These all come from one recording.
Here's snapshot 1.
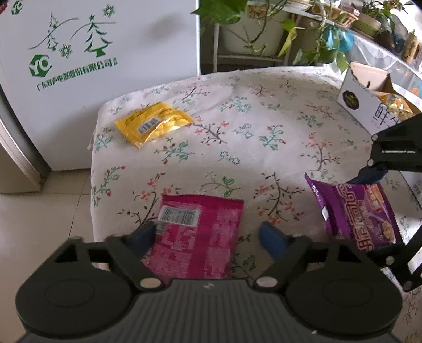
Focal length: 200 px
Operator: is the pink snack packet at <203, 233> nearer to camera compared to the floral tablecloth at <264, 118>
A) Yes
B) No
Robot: A) Yes
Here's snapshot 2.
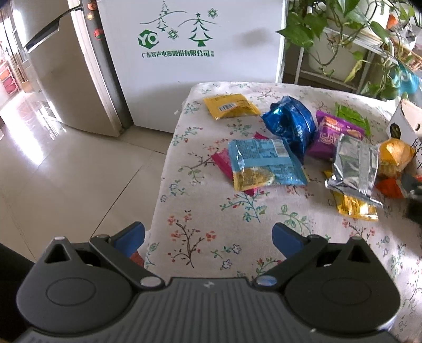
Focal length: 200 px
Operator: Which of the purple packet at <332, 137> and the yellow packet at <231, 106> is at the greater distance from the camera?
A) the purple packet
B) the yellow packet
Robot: B) the yellow packet
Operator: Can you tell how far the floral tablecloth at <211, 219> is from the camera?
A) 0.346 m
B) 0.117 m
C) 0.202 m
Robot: C) 0.202 m
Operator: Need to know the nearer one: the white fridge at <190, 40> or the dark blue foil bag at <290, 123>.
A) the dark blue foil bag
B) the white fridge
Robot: A) the dark blue foil bag
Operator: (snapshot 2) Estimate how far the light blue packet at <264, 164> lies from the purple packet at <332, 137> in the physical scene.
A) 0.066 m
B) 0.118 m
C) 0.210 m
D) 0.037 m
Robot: B) 0.118 m
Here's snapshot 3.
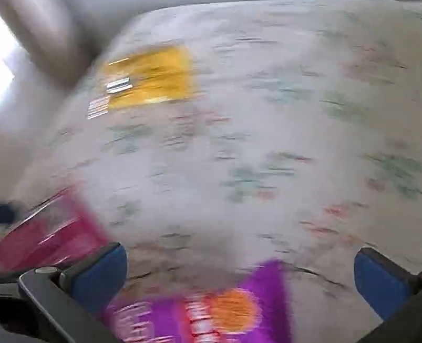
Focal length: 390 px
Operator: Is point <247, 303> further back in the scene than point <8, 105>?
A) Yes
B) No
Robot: B) No
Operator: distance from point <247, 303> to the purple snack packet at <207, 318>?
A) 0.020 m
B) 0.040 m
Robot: A) 0.020 m
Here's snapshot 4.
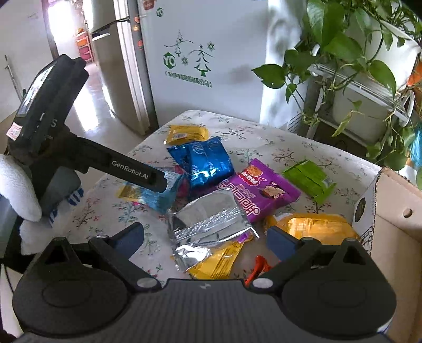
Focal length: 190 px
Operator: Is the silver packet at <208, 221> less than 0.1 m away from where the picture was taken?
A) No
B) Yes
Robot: A) No
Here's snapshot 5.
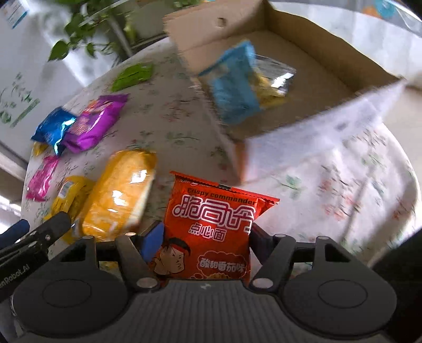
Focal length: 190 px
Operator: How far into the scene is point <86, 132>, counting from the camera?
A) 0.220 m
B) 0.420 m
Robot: A) 0.220 m
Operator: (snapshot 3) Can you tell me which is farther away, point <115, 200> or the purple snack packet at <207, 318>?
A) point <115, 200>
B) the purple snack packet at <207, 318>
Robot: A) point <115, 200>
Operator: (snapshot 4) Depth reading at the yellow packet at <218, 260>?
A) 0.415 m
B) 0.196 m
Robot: B) 0.196 m
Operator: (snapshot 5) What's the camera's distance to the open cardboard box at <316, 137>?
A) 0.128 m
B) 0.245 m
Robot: A) 0.128 m
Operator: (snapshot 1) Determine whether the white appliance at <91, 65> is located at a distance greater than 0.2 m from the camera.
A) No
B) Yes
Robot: B) Yes
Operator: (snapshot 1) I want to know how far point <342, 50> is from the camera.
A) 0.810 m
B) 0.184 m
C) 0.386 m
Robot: C) 0.386 m
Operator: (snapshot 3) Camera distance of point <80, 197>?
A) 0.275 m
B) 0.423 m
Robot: A) 0.275 m
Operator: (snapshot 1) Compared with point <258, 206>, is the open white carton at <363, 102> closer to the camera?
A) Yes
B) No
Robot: B) No
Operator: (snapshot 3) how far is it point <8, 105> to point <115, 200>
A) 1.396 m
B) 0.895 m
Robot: B) 0.895 m
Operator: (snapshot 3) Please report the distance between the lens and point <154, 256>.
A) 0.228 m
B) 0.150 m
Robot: A) 0.228 m
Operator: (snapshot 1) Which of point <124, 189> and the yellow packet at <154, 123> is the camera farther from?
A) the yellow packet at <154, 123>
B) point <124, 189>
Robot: A) the yellow packet at <154, 123>
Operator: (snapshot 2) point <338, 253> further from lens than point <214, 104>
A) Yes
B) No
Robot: B) No
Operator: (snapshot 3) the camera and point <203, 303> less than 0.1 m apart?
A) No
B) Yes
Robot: A) No
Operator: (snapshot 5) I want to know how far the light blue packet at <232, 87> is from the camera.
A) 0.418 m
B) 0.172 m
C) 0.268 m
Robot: B) 0.172 m
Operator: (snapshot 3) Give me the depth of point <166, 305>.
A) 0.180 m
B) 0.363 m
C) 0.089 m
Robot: A) 0.180 m
